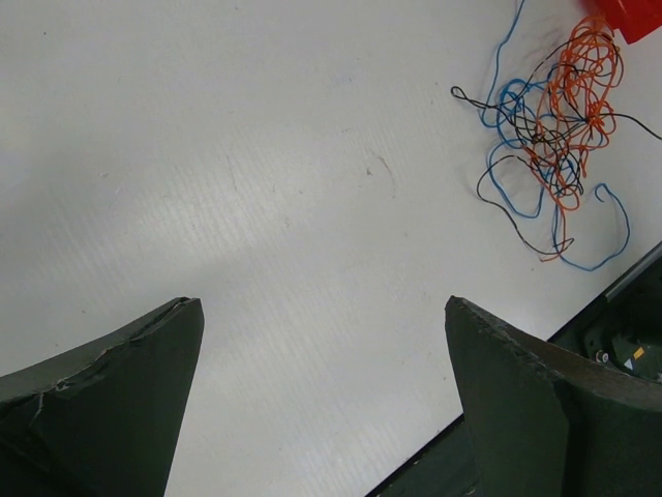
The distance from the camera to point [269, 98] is 30.8 centimetres.
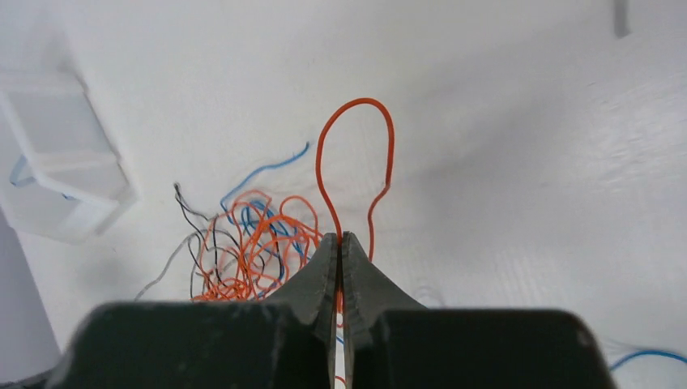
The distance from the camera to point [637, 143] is 17.6 centimetres.
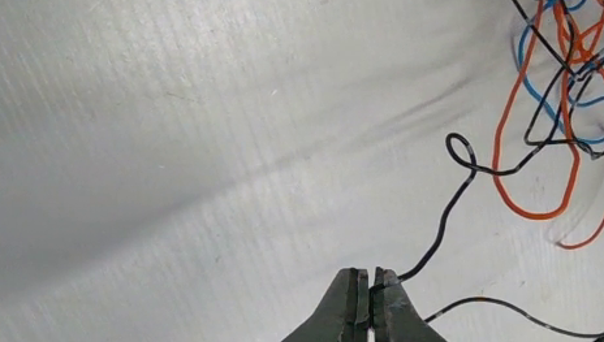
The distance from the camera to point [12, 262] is 17.1 centimetres.
